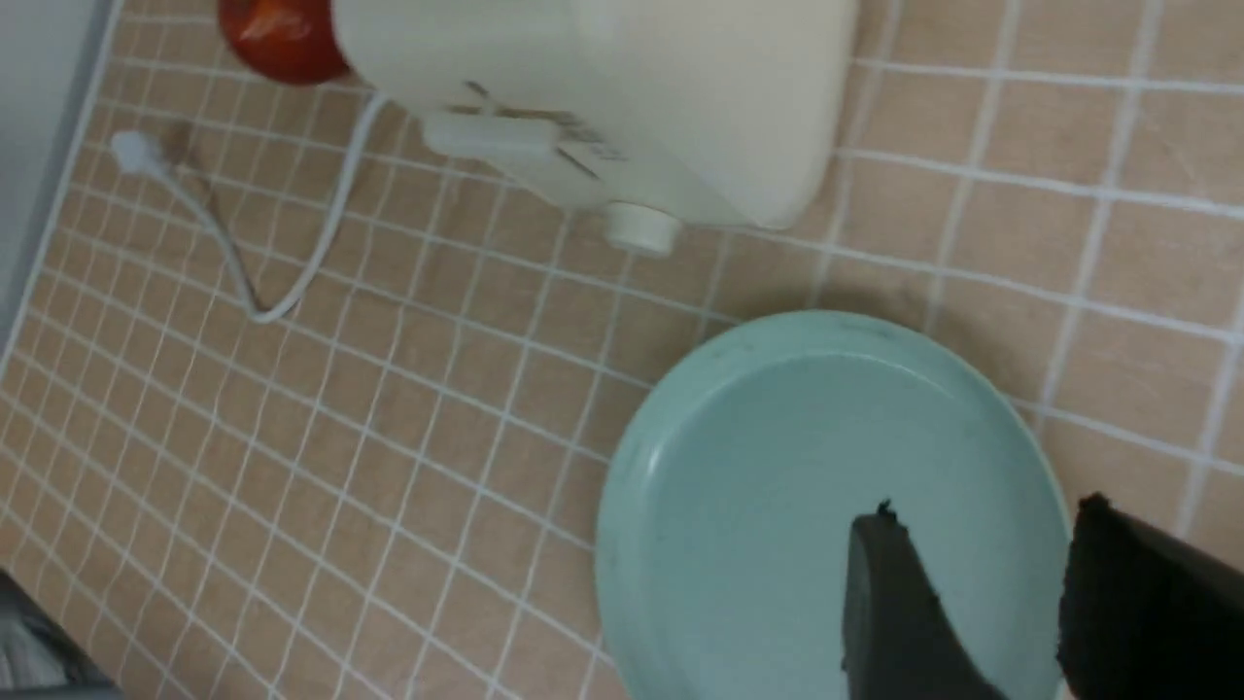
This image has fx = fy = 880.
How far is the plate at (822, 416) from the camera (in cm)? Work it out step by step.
Real size ≈ 18.6 cm
Opposite edges: (602, 505), (1063, 505)
Size in the image = 1063 - 602 = 461 px
Depth = focal length × real size / size in the image = 880 × 18.6 / 461 = 35.5 cm
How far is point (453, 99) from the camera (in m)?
0.288
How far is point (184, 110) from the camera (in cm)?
70.5
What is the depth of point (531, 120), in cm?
28.2
